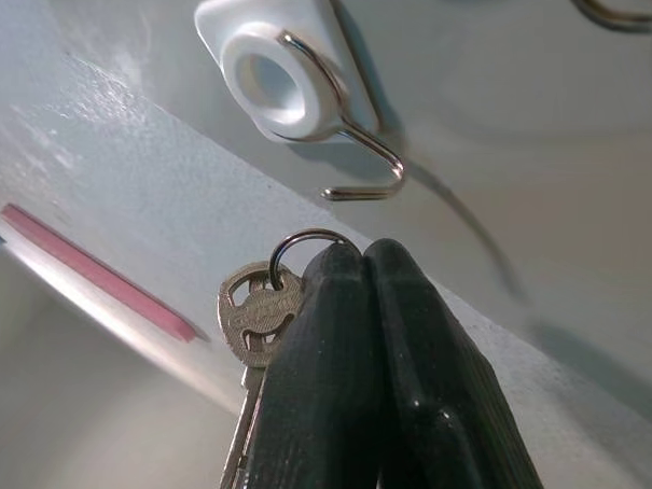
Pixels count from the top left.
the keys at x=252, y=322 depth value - 0.109 metres
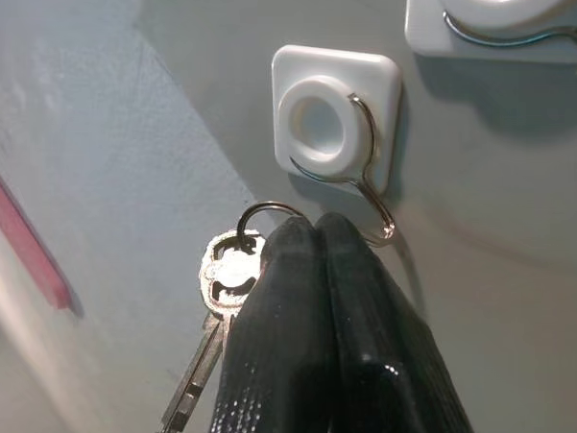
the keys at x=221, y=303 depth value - 0.105 metres
